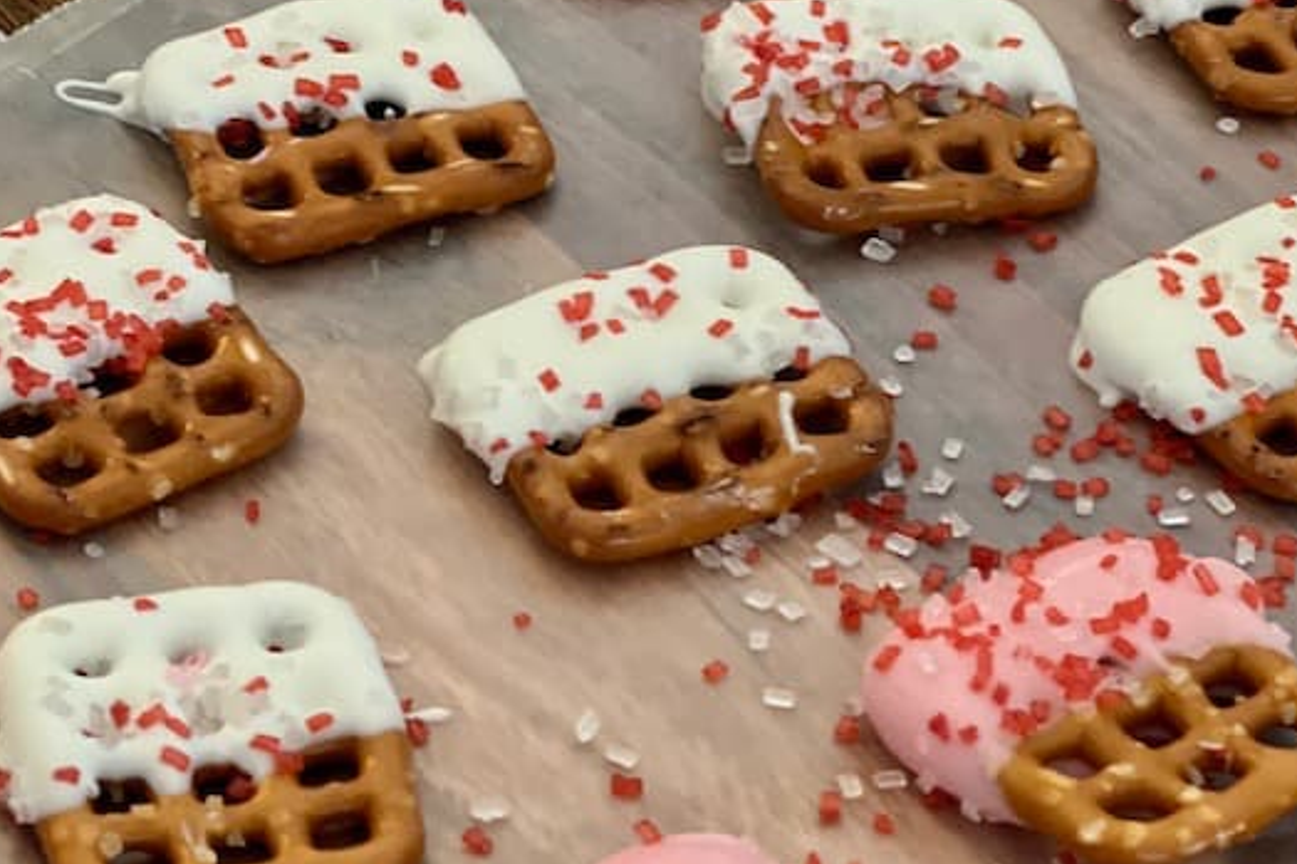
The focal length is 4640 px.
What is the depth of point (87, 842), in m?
0.30
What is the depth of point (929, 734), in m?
0.32
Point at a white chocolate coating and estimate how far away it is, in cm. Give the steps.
Pixel: (318, 65)
Edge pixels: (60, 95), (496, 45)
Size in pixels = √((496 − 60)² + (95 − 45)²) = 439 px
Real size ≈ 3.4 cm
Depth = focal length × real size ÷ size in pixels = 4640 × 3.4 ÷ 439 = 35.9 cm
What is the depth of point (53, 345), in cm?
33.4
